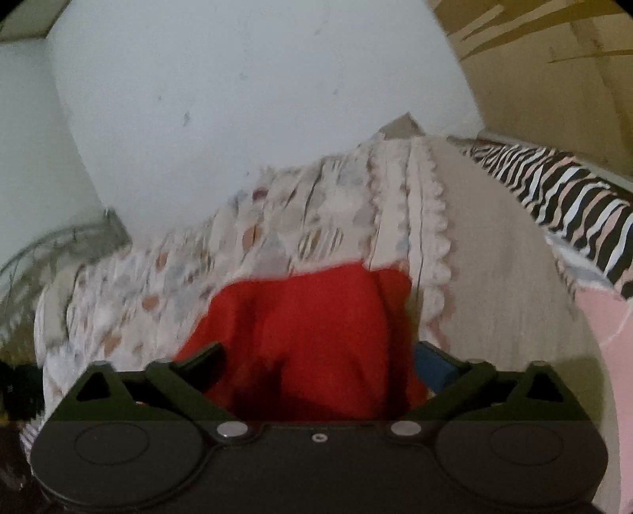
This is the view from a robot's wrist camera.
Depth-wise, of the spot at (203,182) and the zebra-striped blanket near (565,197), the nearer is the zebra-striped blanket near (565,197).
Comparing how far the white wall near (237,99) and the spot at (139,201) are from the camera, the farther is the spot at (139,201).
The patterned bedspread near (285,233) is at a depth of 53.5 cm.
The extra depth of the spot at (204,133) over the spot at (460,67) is 38.1 cm.
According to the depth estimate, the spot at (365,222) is 46.1 cm from the camera.
